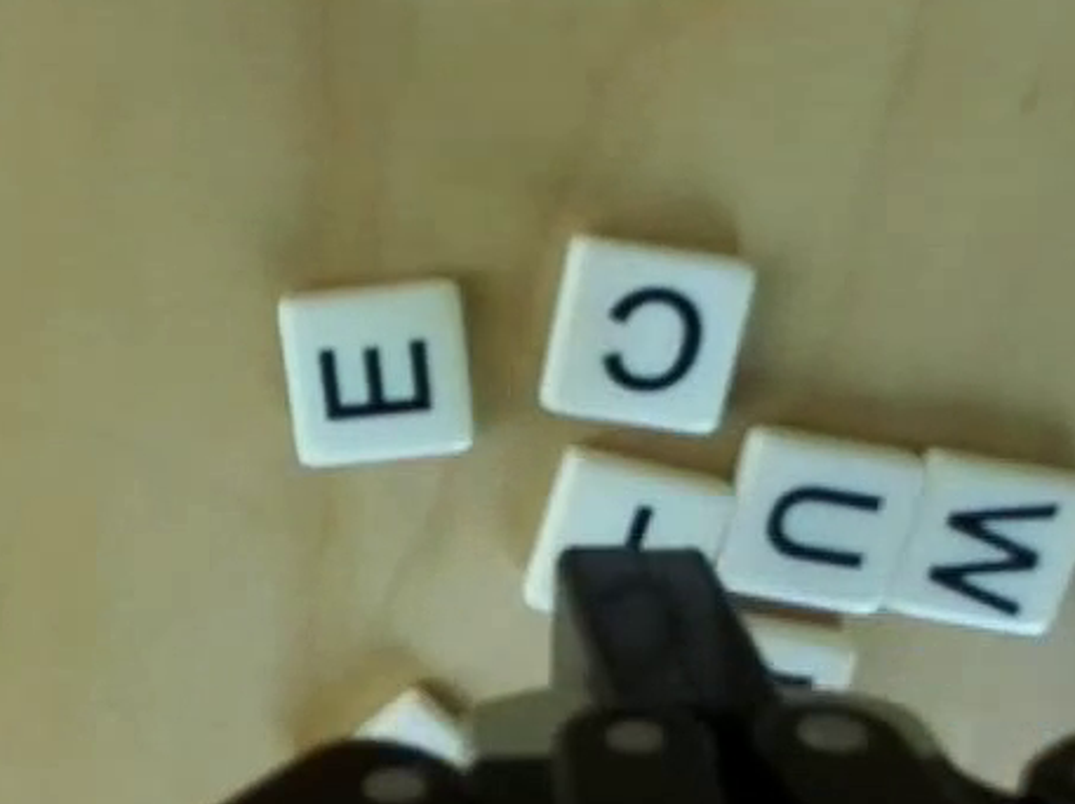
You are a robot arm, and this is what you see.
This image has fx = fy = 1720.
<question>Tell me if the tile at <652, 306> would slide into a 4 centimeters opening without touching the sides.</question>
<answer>Yep.</answer>
